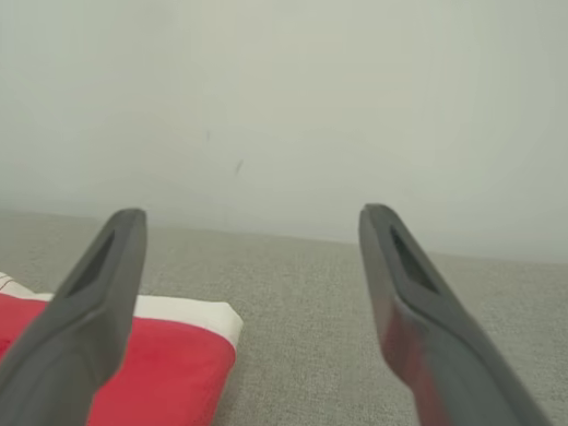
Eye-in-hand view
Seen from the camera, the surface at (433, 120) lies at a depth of 51.6 cm.
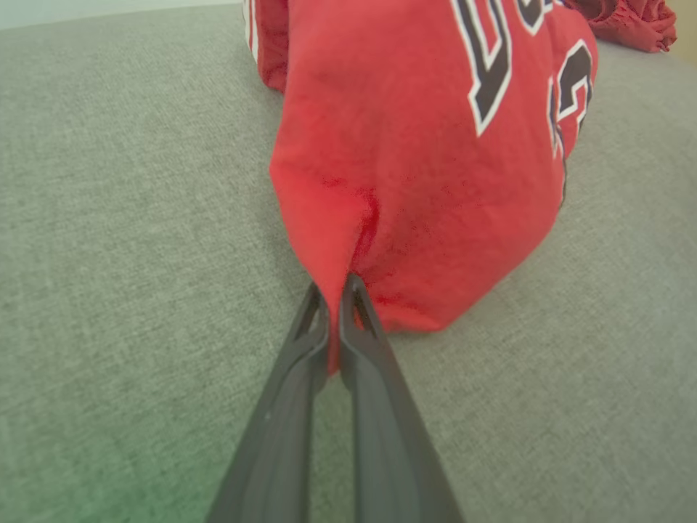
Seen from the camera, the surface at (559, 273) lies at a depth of 14.2 cm.
